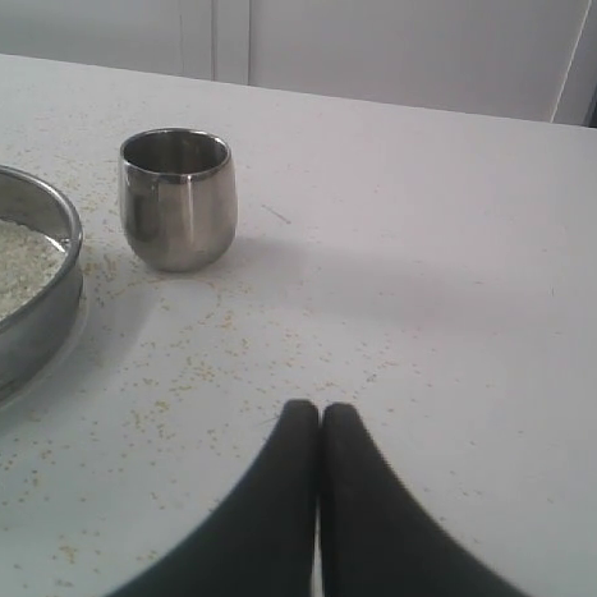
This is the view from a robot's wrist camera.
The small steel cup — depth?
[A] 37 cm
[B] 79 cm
[A] 37 cm
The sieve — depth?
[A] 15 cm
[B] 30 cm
[B] 30 cm
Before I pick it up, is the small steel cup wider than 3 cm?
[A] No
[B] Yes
[B] Yes
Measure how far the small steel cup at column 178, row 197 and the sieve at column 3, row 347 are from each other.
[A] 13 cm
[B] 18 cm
[A] 13 cm
